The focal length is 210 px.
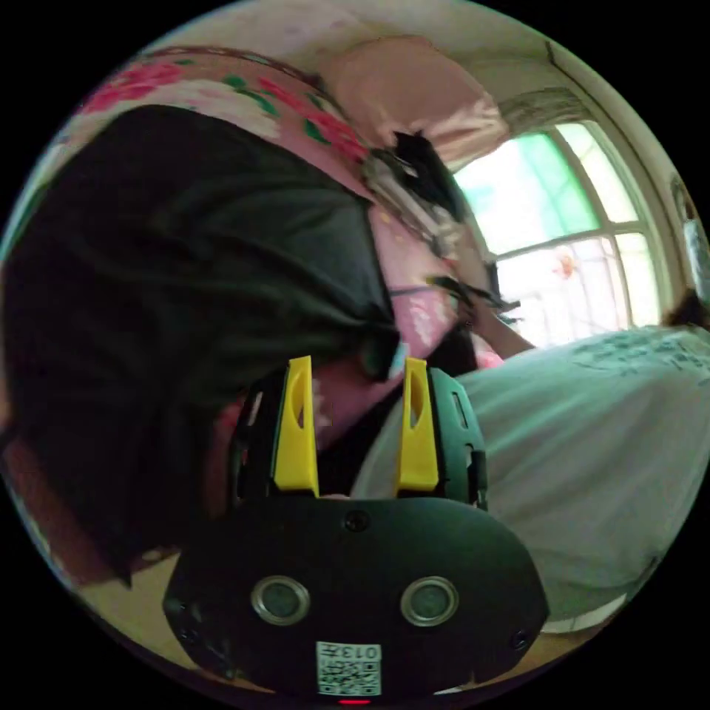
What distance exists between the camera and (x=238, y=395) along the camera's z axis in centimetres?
18.7

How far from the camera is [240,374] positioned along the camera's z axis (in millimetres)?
191

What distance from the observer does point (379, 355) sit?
376 mm
